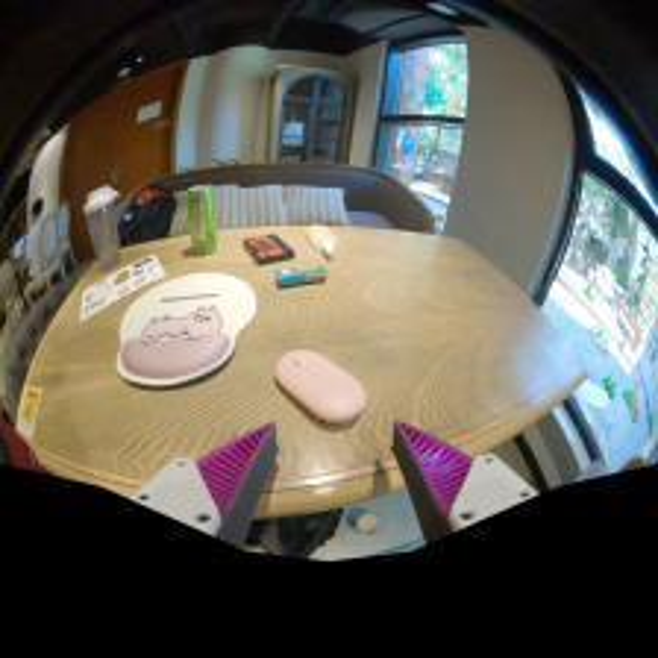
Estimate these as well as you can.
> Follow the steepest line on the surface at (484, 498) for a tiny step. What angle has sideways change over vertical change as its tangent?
~49 deg.
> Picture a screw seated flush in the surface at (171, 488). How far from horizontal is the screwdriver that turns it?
~52 deg.
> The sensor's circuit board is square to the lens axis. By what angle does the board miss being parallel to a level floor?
~49 deg.
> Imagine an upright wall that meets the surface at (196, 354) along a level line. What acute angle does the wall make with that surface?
~77 deg.
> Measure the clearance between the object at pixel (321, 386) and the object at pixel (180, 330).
~6.2cm.
